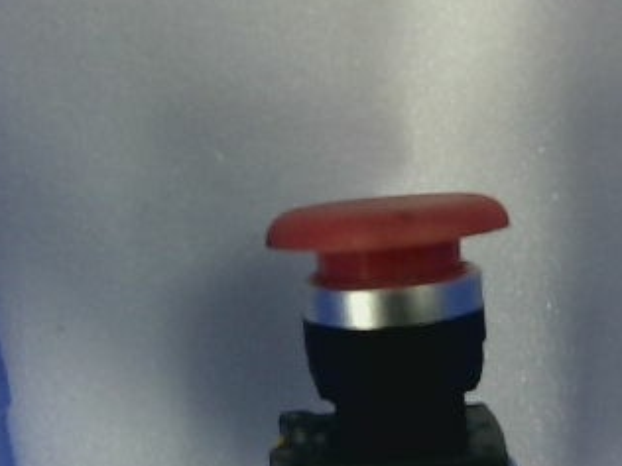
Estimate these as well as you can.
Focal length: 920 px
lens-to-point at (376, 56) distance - 16.6cm
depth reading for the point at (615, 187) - 17.4cm
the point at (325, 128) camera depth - 17.0cm
